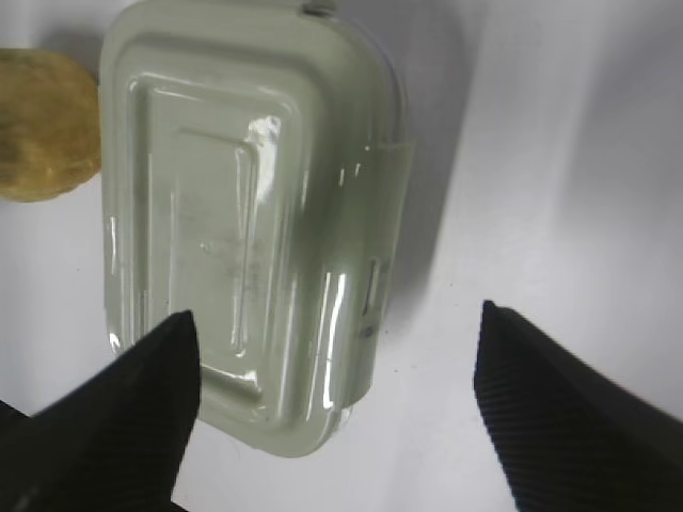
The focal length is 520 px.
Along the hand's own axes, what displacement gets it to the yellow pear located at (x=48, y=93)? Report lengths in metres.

In the end effector's frame, the offset from the fingertips to the yellow pear located at (x=48, y=93) is 0.119 metres left, 0.037 metres up and 0.131 metres forward.

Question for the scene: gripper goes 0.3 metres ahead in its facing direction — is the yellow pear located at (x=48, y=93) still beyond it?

No.

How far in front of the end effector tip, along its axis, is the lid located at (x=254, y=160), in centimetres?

Still 4.9 centimetres.

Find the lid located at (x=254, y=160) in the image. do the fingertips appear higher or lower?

In the image, the fingertips appear lower than the lid located at (x=254, y=160).

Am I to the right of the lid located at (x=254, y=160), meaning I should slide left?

Yes.

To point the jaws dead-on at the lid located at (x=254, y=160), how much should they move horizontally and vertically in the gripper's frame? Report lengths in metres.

The alignment correction needed for the lid located at (x=254, y=160) in gripper coordinates is 0.023 metres left and 0.031 metres up.

